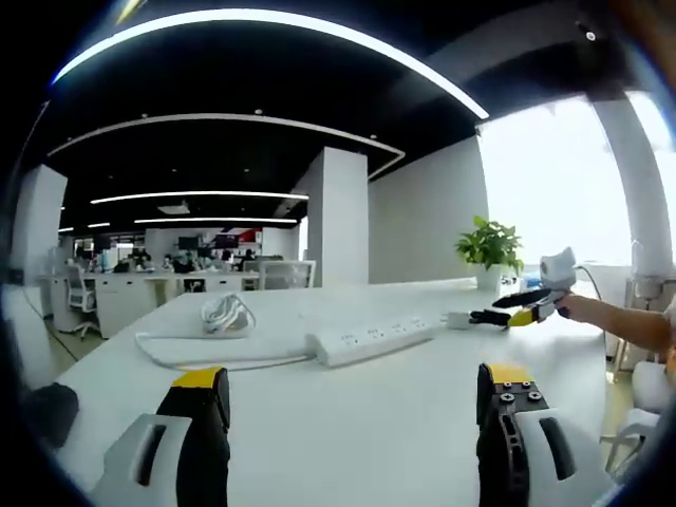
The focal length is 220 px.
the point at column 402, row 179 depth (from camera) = 10.4 feet
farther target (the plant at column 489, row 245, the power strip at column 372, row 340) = The plant
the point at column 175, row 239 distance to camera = 14.9 feet
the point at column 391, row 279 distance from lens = 11.4 feet
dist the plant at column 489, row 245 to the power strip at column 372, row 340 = 2.8 feet
